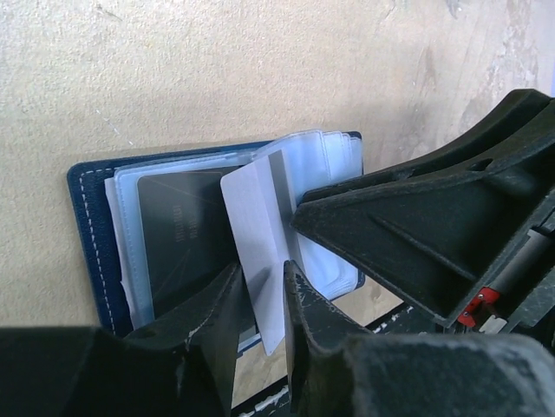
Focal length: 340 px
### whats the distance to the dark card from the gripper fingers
3.4cm.

